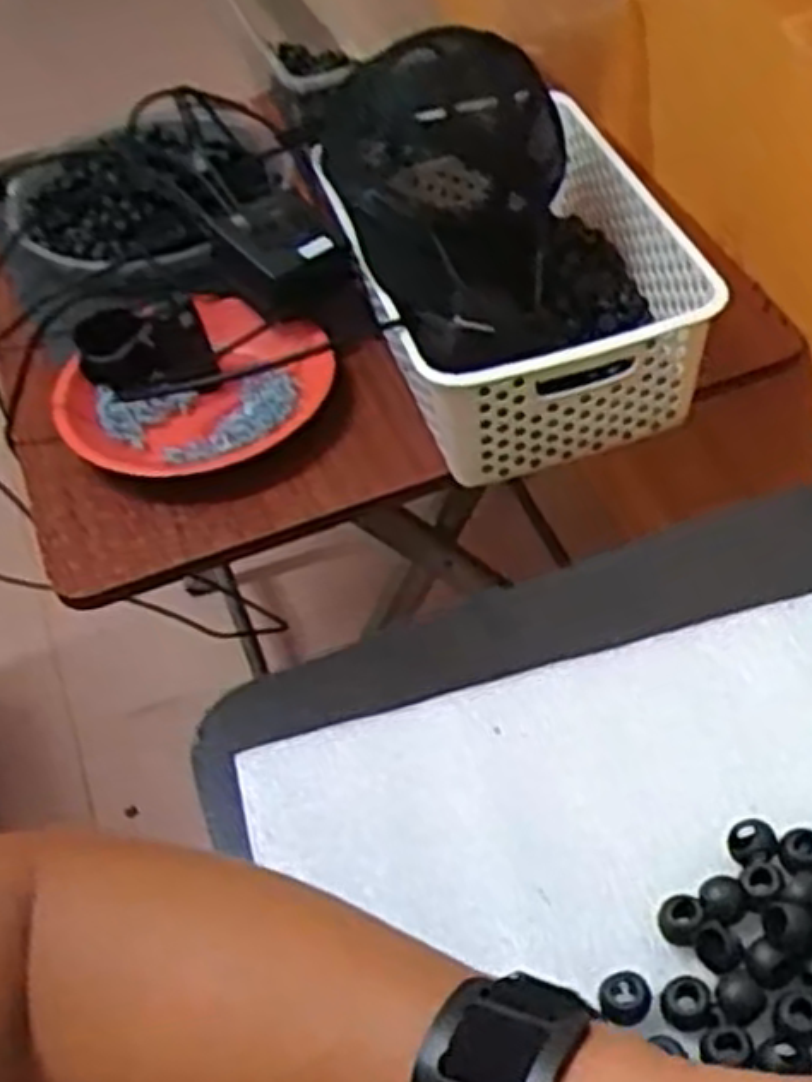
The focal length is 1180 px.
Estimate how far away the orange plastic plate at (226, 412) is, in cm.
87.1
